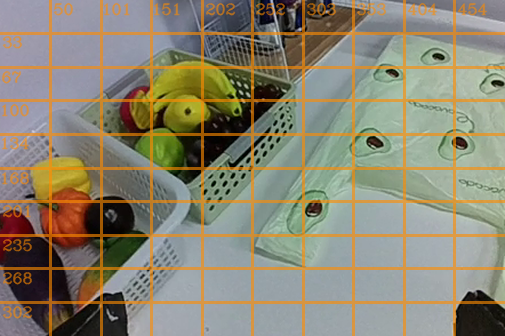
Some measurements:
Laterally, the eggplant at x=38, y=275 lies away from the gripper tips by 283 mm to the left.
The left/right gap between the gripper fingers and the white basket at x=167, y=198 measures 130 mm to the left.
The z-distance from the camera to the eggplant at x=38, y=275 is 346 mm.
